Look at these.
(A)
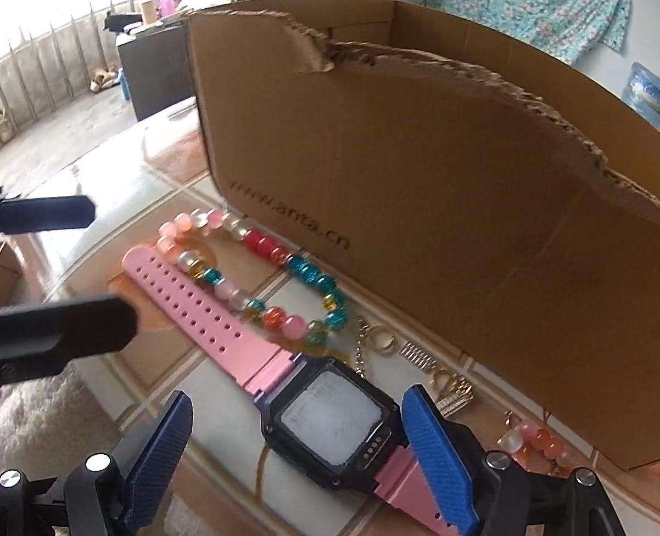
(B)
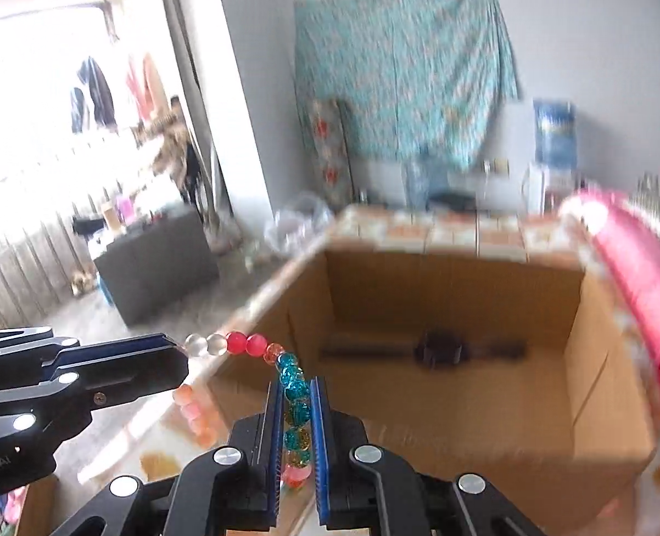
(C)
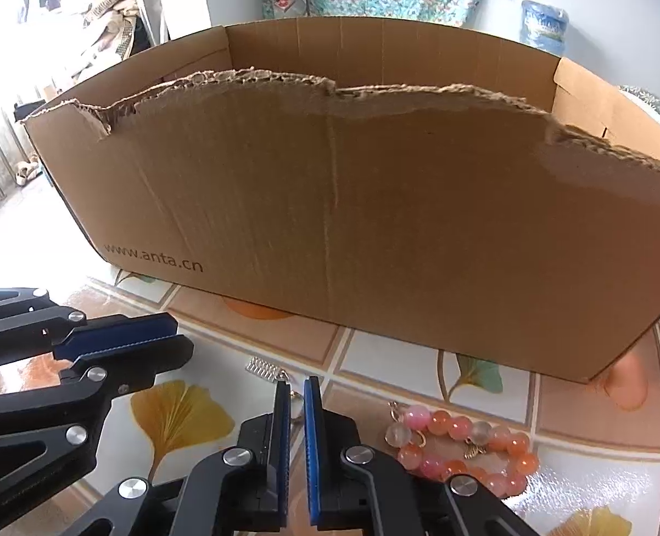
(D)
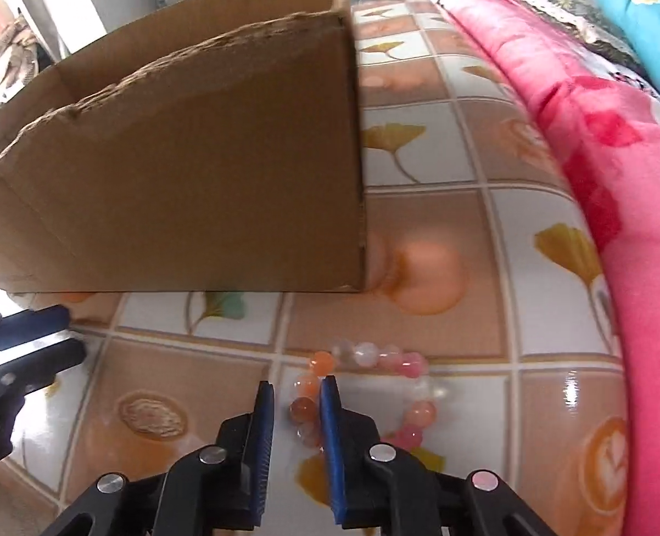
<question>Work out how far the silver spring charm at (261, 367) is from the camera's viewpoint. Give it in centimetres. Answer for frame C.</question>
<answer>approx. 14.0 centimeters</answer>
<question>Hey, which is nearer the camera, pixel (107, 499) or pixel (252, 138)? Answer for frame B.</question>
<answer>pixel (107, 499)</answer>
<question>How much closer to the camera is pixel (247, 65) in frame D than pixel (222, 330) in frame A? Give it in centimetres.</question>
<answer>8.6 centimeters</answer>
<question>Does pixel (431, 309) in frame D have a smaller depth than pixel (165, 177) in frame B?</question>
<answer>yes</answer>
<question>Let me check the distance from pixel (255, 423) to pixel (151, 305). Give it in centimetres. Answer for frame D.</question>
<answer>approx. 10.2 centimeters</answer>
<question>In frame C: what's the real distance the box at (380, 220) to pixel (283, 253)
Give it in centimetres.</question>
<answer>approx. 4.3 centimeters</answer>
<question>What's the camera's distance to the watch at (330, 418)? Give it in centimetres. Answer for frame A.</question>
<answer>approx. 12.4 centimeters</answer>
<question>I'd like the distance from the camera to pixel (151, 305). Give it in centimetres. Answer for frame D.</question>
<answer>approx. 15.7 centimeters</answer>
